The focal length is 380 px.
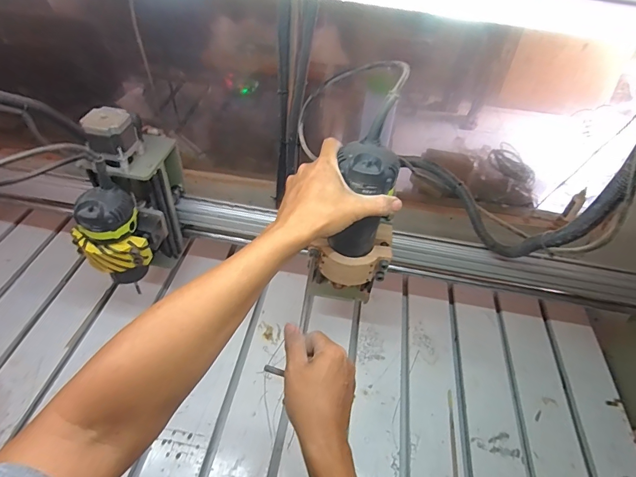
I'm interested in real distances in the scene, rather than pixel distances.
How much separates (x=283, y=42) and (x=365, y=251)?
1.490 ft

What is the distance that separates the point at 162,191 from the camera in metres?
0.626

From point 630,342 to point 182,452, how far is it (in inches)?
32.14

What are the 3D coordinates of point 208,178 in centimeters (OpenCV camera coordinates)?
(-29.8, -16.3, 104.3)

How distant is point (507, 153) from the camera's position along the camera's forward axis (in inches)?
44.74

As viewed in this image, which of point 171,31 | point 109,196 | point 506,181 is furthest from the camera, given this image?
point 171,31

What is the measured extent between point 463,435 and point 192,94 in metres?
1.307

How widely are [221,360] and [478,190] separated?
78.7cm

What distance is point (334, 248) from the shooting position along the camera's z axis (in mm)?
524

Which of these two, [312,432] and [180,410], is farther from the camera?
[180,410]

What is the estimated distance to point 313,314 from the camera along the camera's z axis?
31.77 inches

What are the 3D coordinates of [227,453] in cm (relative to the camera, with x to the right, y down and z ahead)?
(-14.5, 34.4, 61.6)

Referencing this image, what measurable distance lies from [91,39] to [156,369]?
4.582 feet

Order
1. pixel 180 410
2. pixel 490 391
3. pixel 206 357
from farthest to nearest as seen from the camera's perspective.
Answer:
pixel 490 391
pixel 180 410
pixel 206 357

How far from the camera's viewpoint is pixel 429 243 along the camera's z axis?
693 millimetres

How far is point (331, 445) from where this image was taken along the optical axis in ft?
1.164

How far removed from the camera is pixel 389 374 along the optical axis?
0.728m

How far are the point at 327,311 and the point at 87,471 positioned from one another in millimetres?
588

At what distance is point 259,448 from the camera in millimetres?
626

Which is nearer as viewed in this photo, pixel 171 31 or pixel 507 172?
pixel 507 172

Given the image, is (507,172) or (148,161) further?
(507,172)

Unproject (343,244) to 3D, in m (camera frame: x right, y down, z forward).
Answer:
(0.035, 0.008, 0.520)

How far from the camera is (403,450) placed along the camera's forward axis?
63.8 cm
